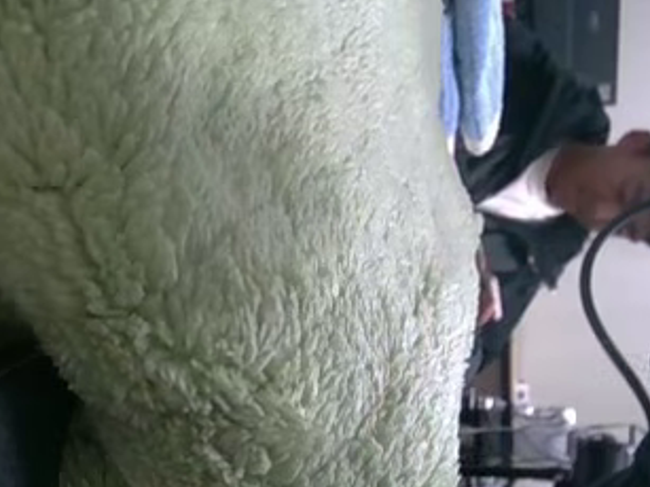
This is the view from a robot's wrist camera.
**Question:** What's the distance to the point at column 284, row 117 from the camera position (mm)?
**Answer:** Depth: 83 mm.

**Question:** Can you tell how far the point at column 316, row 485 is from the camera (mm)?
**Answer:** 85 mm or so.

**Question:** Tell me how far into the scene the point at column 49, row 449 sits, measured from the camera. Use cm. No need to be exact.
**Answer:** Its depth is about 8 cm.

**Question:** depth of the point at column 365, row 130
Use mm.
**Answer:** 98 mm or so.

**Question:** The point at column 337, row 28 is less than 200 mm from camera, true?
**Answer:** Yes.

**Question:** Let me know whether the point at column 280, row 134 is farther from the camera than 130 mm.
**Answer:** No.

